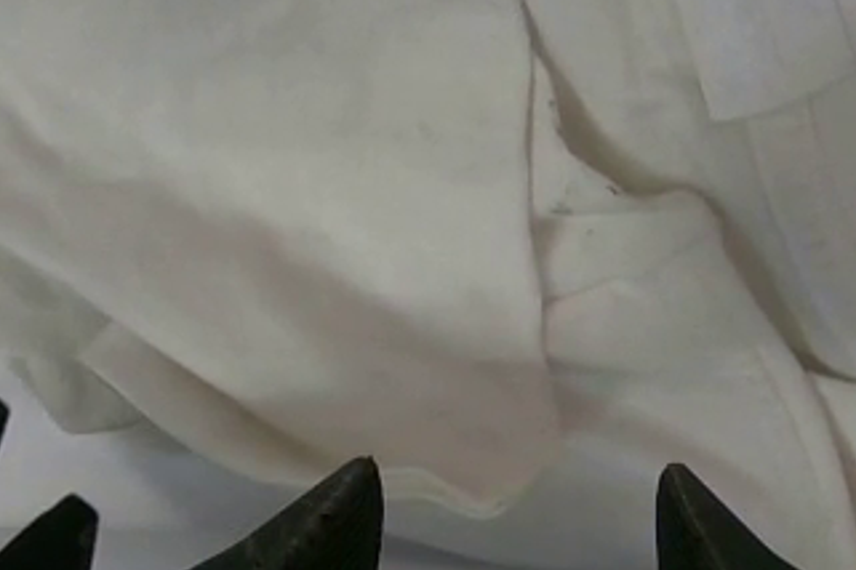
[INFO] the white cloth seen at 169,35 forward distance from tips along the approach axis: 88 millimeters
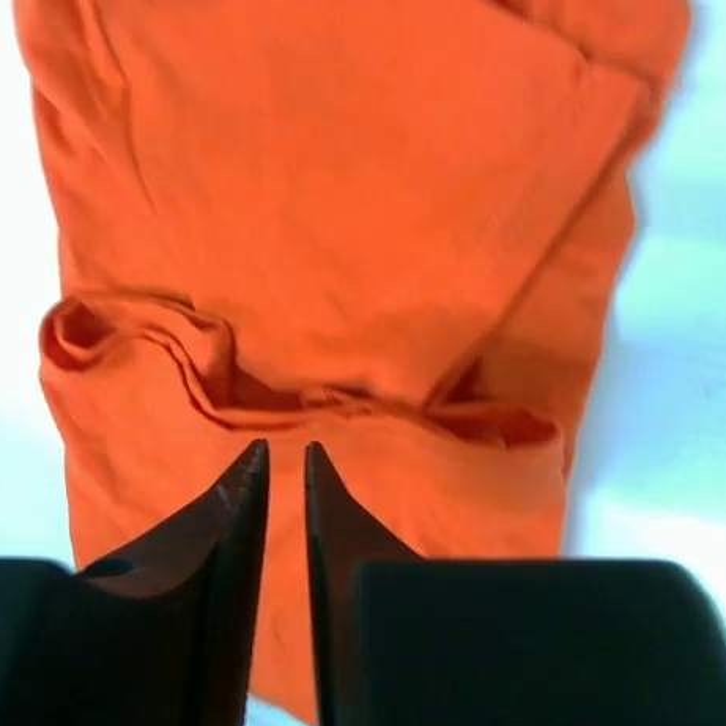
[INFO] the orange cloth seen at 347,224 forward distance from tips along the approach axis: 99 millimeters
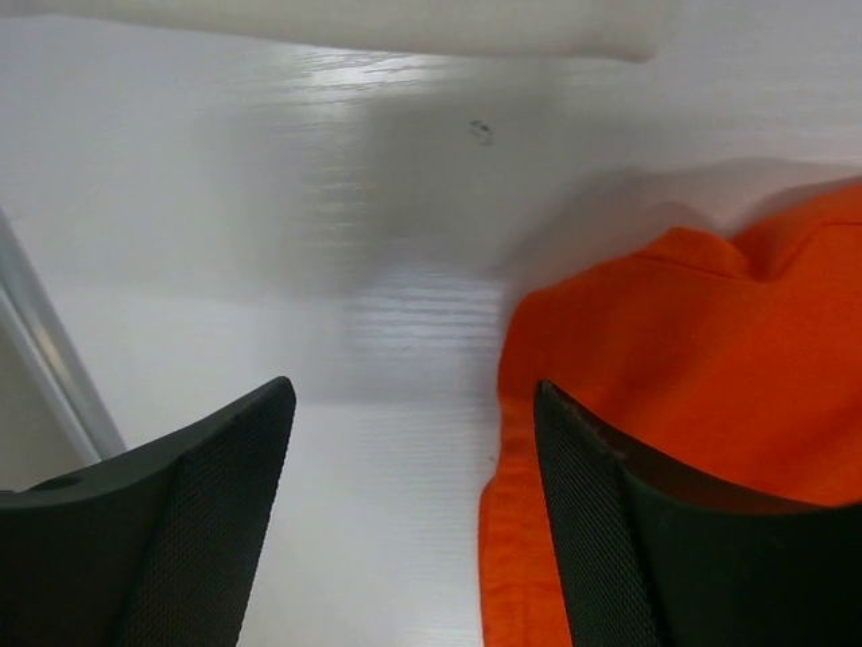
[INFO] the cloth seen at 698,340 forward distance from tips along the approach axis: 16 millimeters
